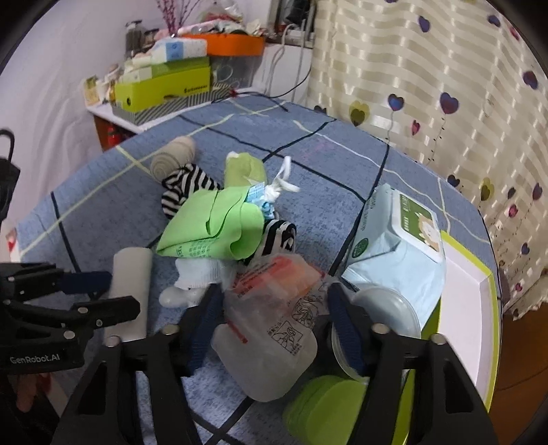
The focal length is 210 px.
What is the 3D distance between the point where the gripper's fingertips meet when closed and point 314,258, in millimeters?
91

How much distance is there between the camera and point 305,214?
0.248 m

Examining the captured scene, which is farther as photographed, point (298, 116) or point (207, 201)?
point (298, 116)

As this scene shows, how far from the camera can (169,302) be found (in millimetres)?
142

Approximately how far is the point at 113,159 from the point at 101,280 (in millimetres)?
251

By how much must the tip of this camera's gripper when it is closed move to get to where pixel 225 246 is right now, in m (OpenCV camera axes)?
(-0.031, -0.028, 0.001)

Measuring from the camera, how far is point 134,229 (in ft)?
0.651

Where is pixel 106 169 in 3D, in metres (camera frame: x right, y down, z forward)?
(-0.277, -0.105, 0.256)

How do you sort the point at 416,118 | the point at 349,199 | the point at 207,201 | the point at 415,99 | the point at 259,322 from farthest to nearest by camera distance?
1. the point at 416,118
2. the point at 415,99
3. the point at 349,199
4. the point at 207,201
5. the point at 259,322

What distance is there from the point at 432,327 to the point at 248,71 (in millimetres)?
858

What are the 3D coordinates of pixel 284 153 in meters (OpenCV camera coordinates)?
(0.019, -0.128, 0.326)

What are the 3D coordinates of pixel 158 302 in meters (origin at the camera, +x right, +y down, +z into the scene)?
(-0.100, 0.061, 0.157)

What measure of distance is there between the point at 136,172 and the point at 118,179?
3.2 cm

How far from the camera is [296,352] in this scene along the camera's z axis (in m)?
0.106

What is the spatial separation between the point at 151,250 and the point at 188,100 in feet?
1.493

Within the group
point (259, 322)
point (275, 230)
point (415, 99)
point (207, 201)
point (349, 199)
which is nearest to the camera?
point (259, 322)

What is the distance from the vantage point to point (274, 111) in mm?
466

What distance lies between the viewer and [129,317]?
114mm

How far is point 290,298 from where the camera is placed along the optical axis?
108 mm

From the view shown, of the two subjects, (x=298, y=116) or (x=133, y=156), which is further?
(x=298, y=116)

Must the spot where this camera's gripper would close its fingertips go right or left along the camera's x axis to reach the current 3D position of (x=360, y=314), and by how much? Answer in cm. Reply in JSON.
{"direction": "right", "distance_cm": 3.7}

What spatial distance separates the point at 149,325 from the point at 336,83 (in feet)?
2.152

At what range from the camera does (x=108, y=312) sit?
0.096 m

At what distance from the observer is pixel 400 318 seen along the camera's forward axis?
4.70 inches

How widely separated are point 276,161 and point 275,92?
1.722 feet

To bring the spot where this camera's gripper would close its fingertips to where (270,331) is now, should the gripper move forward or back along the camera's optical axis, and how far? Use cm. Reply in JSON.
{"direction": "back", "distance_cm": 2.5}

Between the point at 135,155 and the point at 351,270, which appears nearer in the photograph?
the point at 351,270
